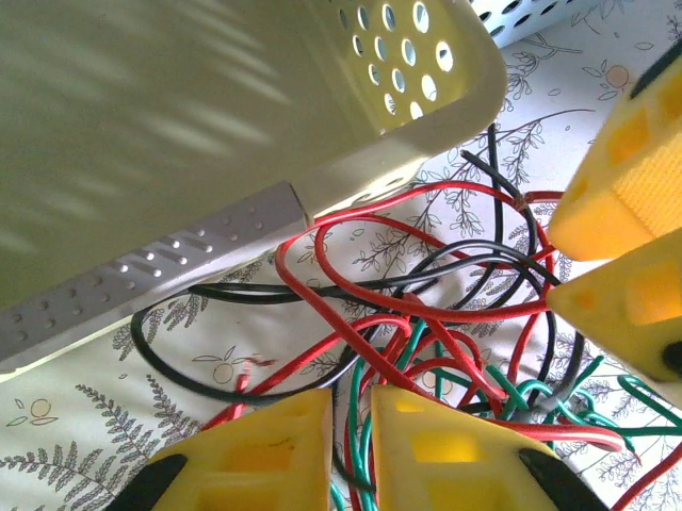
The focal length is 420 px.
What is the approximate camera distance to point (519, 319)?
0.182 m

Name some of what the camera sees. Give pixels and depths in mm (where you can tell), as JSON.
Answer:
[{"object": "cables", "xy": [458, 367]}, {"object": "yellow basket", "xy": [213, 117], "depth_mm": 188}]

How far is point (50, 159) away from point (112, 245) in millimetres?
49

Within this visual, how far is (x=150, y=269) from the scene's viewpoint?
0.094 m

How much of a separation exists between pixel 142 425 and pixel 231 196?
10.1 cm

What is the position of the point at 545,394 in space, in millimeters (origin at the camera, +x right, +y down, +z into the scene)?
(77, 53, 158)

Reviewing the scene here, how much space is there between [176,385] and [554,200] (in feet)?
0.608

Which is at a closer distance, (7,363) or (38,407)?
(7,363)

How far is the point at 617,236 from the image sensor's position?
0.317 ft

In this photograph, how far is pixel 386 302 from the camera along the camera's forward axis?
0.144 m

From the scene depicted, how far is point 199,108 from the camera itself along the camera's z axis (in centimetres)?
18.8

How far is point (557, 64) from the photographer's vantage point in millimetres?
207

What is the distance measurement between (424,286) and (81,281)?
0.427 feet

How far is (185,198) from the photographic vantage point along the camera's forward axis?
7.10 inches

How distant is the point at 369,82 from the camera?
0.180m

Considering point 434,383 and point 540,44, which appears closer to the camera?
point 434,383

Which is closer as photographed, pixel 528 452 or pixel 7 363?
pixel 528 452

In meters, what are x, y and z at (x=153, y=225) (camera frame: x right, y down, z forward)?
(-0.082, -0.013, 0.177)
